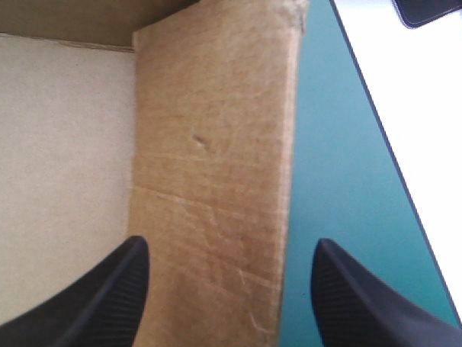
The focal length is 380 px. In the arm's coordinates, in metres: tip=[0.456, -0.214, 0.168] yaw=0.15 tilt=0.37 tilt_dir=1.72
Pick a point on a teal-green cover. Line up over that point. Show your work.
Teal-green cover: at (350, 200)
Where the gripper would land: (227, 222)
Gap right in the picture ≈ 0.072 m
Gap up in the picture ≈ 0.013 m
Picture right, in the arm's axes = (cos(yaw), sin(yaw)) = (cos(0.15), sin(0.15)) = (0.989, 0.149)
Picture up, in the arm's axes = (-sin(yaw), cos(yaw)) = (-0.149, 0.989)
Move = gap right × picture right + gap up × picture up = 0.072 × (0.989, 0.149) + 0.013 × (-0.149, 0.989) = (0.069, 0.024) m
Goal = tip + move = (0.456, -0.214) + (0.069, 0.024) = (0.525, -0.190) m
Length of the move = √(0.069² + 0.024²) = 0.073 m
Lined up already (within 0.02 m)? 0.073 ≥ 0.02, so no
